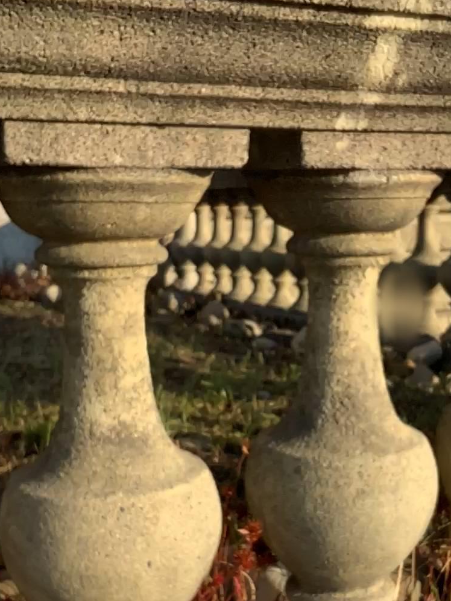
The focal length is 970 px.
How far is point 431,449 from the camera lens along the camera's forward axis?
115cm

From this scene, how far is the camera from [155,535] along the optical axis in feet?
2.75

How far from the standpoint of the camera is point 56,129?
30.1 inches

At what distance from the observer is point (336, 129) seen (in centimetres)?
86

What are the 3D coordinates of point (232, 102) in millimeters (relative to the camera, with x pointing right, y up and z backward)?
(6, 161, -802)

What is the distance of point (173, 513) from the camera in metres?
0.84

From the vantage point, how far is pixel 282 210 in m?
0.96

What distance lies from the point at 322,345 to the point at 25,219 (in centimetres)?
32

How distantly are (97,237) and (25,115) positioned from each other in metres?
0.12

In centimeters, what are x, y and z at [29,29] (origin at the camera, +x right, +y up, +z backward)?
(-14, 19, -71)

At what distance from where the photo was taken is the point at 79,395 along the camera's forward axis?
2.83 feet

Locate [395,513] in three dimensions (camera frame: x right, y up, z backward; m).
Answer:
(0.17, -0.21, -0.95)

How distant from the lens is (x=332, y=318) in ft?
3.13

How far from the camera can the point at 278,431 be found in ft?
3.26
